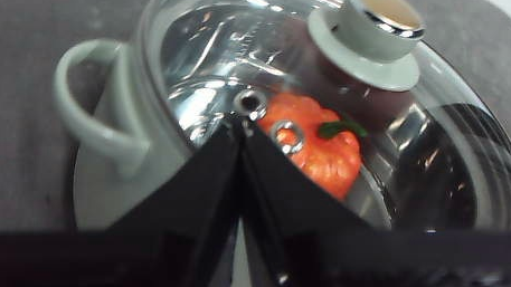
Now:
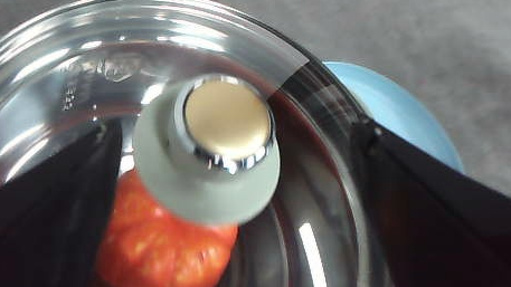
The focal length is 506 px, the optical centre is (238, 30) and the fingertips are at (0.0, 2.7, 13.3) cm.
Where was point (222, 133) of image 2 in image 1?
[384, 12]
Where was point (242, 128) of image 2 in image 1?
[398, 15]
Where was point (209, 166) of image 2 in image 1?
[375, 24]
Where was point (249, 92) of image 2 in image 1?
[403, 4]
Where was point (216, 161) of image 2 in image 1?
[380, 23]
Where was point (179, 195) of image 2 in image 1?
[343, 53]
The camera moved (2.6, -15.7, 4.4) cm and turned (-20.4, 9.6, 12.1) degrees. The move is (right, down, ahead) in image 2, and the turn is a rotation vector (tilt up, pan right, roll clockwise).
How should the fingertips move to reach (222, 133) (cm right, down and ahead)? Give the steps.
In image 1: (384, 12)
Lens distortion: small
With the camera's turn undone = (384, 12) rotated by (20.4, -9.6, -12.1) degrees = (277, -198)
Parallax in y = -198 - 133 = -331 px
Pixels from centre = -198 - 30 = -228 px
Depth = (focal length * move down - pixels from centre * move ahead) / parallax = (506 * (-15.7) - (-228) * 4.4) / (-331) = (-7944.2 - (-1003.2)) / (-331) = -6941 / (-331) = 21.0 cm
Right of the camera = (x - centre x) * depth / focal length = (222 - 238) * 21.0 / 506 = -0.7 cm
Down from the camera = (y - centre y) * depth / focal length = (133 - 30) * 21.0 / 506 = 4.3 cm
Offset = (right, down, depth) - fingertips = (-0.7, 4.3, 21.0) - (0.0, 2.7, 13.3) = (-0.7, 1.6, 7.7) cm
Is that point where the fingertips would close? no
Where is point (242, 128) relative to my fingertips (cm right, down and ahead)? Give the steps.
In image 1: (398, 15)
Lens distortion: small
With the camera's turn undone = (398, 15) rotated by (20.4, -9.6, -12.1) degrees = (291, -197)
Parallax in y = -197 - 128 = -325 px
Pixels from centre = -197 - 30 = -227 px
Depth = (focal length * move down - pixels from centre * move ahead) / parallax = (506 * (-15.7) - (-227) * 4.4) / (-325) = (-7944.2 - (-998.8)) / (-325) = -6945.4 / (-325) = 21.4 cm
Right of the camera = (x - centre x) * depth / focal length = (242 - 238) * 21.4 / 506 = 0.2 cm
Down from the camera = (y - centre y) * depth / focal length = (128 - 30) * 21.4 / 506 = 4.1 cm
Offset = (right, down, depth) - fingertips = (0.2, 4.1, 21.4) - (0.0, 2.7, 13.3) = (0.2, 1.4, 8.1) cm
Is that point where the fingertips would close? no
